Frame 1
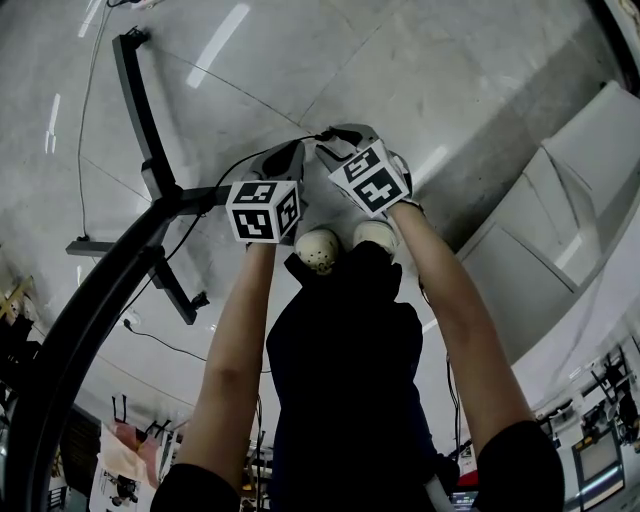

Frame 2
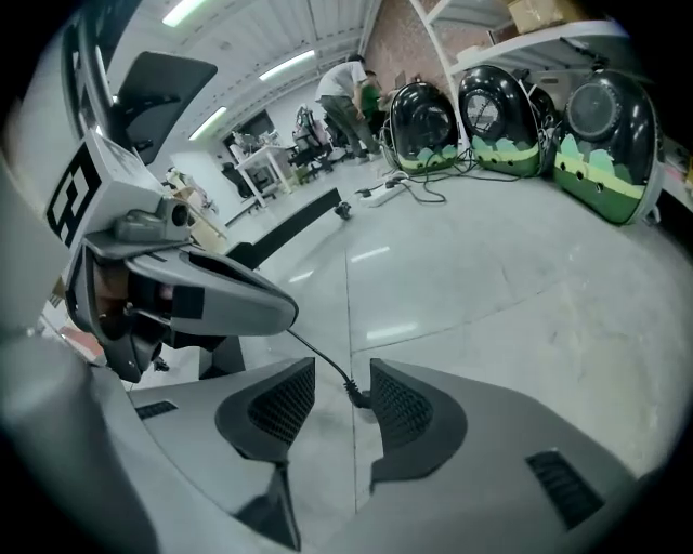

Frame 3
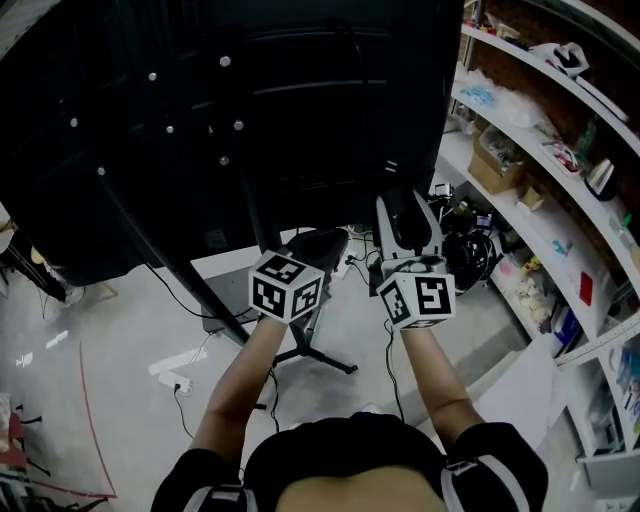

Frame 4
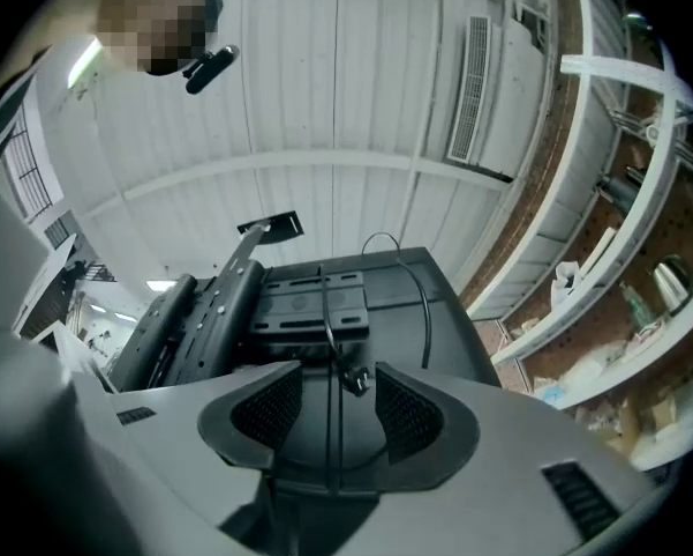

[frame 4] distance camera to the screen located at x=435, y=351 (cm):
29.2
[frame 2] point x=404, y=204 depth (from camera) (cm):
49.8
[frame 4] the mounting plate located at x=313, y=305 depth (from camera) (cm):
29.7
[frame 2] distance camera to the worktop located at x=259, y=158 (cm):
196.3
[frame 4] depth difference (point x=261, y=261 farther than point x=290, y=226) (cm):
150.5
